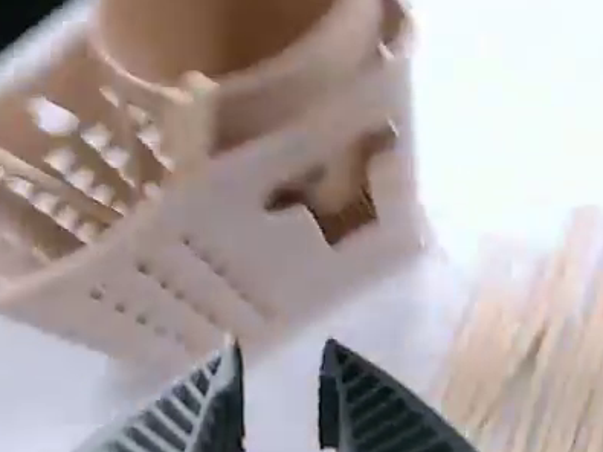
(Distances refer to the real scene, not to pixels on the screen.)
Operator: Give me the direct distance from pixel (11, 31) to pixel (136, 374).
Robot: 36 cm
Operator: Is the basket at (191, 260) nearer than 11 cm to the camera or not? Reply YES or NO.
Robot: NO
Operator: Pixel (101, 396) is how far from the camera?
Robot: 37 cm
Operator: Distance of pixel (90, 260) from the lens?
Robot: 24 cm
Operator: Length of the straight line joining the basket at (191, 260) and pixel (379, 240)?
Robot: 10 cm
Operator: Find the distance between pixel (136, 374) and the camera.
Robot: 37 cm
Operator: camera to pixel (45, 319) distance pls
Robot: 25 cm
Operator: Let me check the distance from pixel (45, 319) to pixel (90, 260).
Robot: 3 cm
